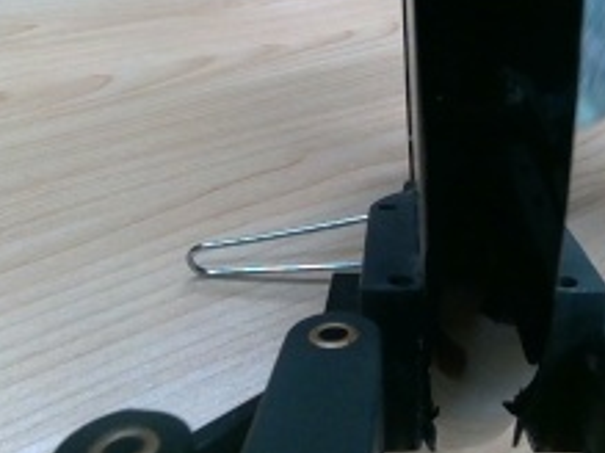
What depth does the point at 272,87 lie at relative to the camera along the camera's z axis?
0.961 ft

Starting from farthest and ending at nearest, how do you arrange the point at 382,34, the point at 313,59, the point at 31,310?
the point at 382,34
the point at 313,59
the point at 31,310

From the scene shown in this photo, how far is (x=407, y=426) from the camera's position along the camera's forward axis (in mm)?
83

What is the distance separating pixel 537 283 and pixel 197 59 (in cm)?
26.9

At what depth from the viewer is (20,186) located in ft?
0.765

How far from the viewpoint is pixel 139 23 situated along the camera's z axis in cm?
33.4

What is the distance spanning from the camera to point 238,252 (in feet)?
0.695

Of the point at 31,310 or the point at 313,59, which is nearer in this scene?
the point at 31,310

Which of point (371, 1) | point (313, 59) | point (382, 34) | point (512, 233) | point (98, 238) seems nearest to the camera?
point (512, 233)

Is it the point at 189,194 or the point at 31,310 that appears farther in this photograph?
the point at 189,194

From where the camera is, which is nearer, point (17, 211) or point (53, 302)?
point (53, 302)

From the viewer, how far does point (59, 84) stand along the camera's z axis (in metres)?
0.285

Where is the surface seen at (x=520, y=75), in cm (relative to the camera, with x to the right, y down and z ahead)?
(2.2, -1.5, 5.8)

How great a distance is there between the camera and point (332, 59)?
0.317 metres

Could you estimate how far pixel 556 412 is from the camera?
0.078m

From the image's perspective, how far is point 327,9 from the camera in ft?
1.193

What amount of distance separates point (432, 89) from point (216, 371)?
134 millimetres

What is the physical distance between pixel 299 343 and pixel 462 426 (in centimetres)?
3.0

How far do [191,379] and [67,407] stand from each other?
3.1 centimetres

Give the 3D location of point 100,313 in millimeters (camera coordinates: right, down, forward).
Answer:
(-59, 26, 192)

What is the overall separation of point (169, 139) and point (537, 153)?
0.213 meters

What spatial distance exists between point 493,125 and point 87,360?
0.151 meters

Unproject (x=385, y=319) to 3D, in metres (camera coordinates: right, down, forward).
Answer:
(0.011, 0.012, 0.079)
